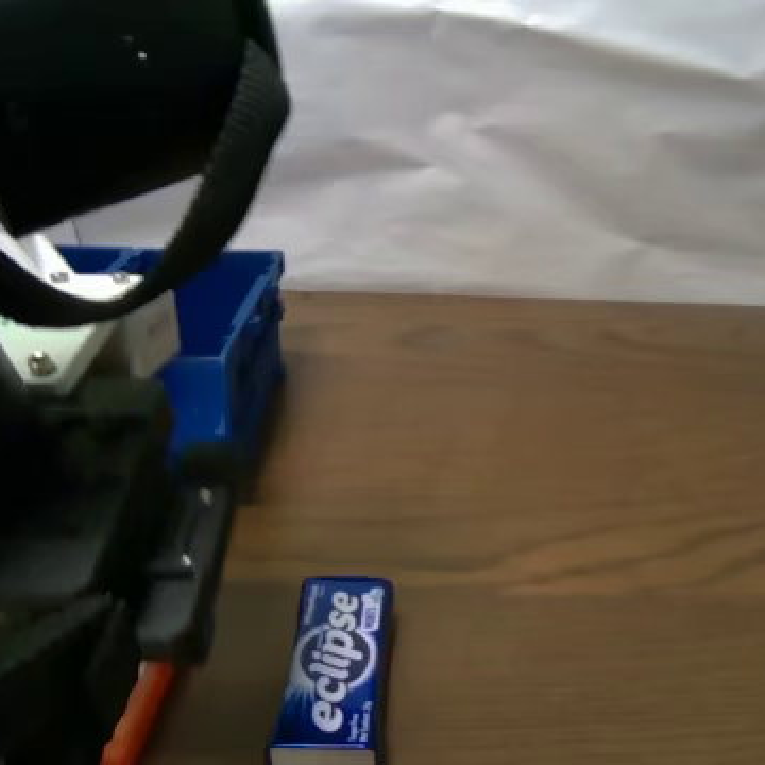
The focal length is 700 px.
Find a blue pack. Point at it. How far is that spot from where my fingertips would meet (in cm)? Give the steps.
Where the fingertips would meet: at (467, 603), depth: about 9.9 cm
Blue pack: at (330, 723), depth: about 23.6 cm
Forward = object depth - fingertip depth = 23.6 - 9.9 = 13.7 cm
Right of the fingertips: about -4.6 cm
Down from the fingertips: about 8.4 cm
Straight-line distance = sqrt(forward^2 + right^2 + down^2) = sqrt(13.7^2 + (-4.6)^2 + 8.4^2) = 16.7 cm
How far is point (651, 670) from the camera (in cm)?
29.0
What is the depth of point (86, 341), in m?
0.20
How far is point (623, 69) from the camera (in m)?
0.52
